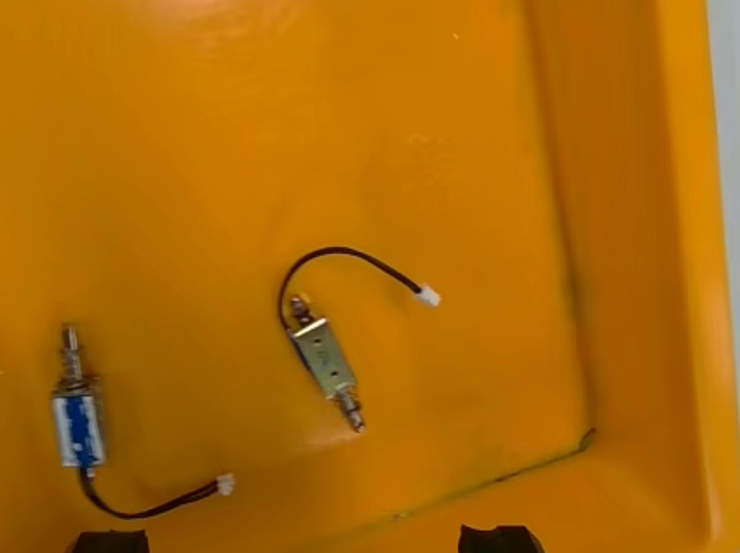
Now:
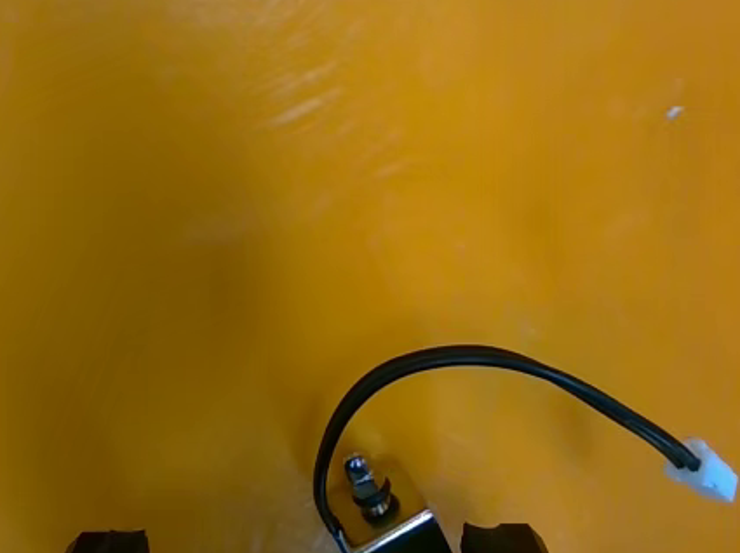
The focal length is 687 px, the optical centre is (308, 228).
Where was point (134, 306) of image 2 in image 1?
[191, 217]
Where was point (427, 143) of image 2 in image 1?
[311, 152]
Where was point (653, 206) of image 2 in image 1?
[416, 181]
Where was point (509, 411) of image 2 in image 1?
[354, 272]
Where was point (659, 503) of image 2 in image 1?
[432, 324]
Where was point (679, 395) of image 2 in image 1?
[437, 270]
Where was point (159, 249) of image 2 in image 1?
[201, 193]
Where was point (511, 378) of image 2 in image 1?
[354, 257]
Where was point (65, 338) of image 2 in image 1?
[163, 229]
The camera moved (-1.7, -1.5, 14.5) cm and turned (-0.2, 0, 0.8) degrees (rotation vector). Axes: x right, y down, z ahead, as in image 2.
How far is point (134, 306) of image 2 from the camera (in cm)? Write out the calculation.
Match in image 1: (191, 217)
Lens distortion: small
With the camera's turn undone = (191, 217) rotated by (0.2, 0, -0.8) degrees = (191, 216)
Disparity in y = 216 - 306 = -90 px
Pixels from centre = 216 - 228 = -12 px
Depth = (focal length × move down - pixels from centre × move ahead) / disparity = (687 × (-1.5) - (-12) × 14.5) / (-90) = (-1030.5 - (-174)) / (-90) = -856.5 / (-90) = 9.5 cm
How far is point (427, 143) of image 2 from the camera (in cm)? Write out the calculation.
Match in image 1: (311, 152)
Lens distortion: small
With the camera's turn undone = (311, 152) rotated by (0.2, 0, -0.8) degrees = (310, 150)
Disparity in x = 310 - 427 = -117 px
Pixels from centre = 310 - 308 = 2 px
Depth = (focal length × move right - pixels from centre × move ahead) / disparity = (687 × (-1.7) - 2 × 14.5) / (-117) = (-1167.9 - 29) / (-117) = -1196.9 / (-117) = 10.2 cm
